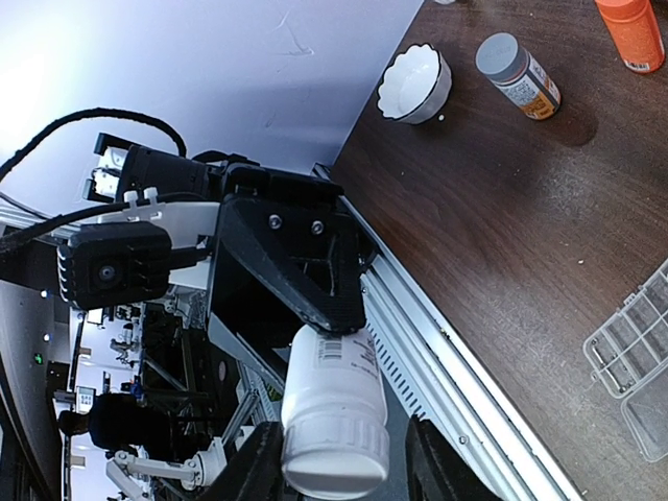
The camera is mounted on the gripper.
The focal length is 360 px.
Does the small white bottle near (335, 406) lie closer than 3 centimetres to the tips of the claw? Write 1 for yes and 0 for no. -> 1
